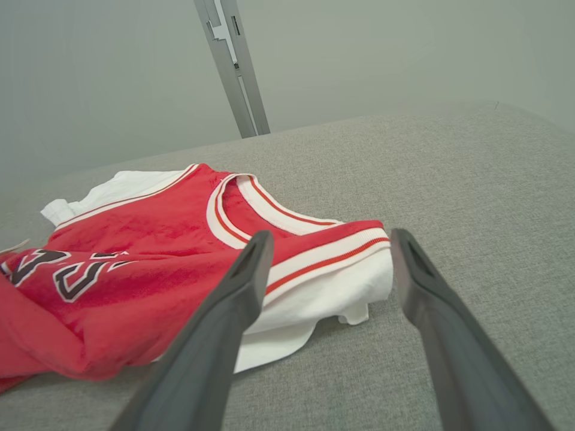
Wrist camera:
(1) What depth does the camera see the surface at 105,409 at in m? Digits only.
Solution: 0.181
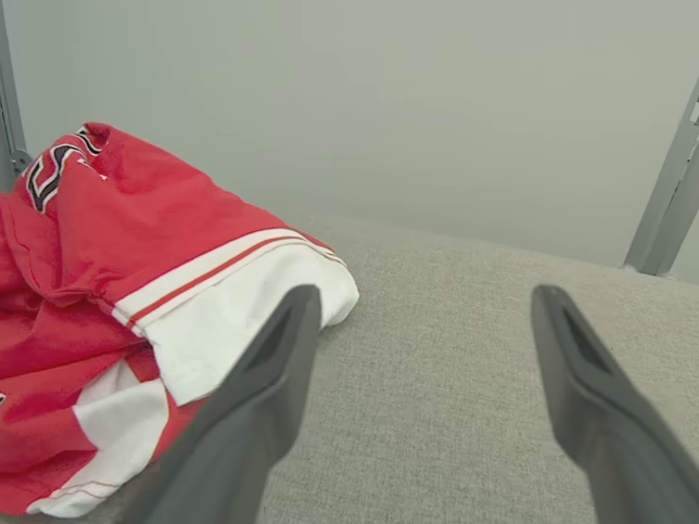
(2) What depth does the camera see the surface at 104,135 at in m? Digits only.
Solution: 0.341
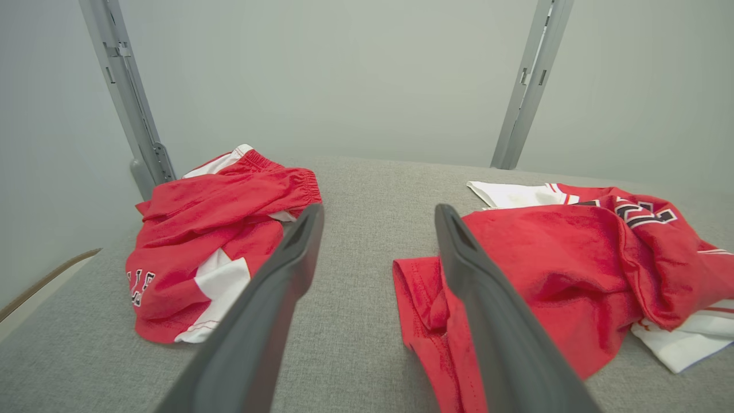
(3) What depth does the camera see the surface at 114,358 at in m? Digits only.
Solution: 0.187
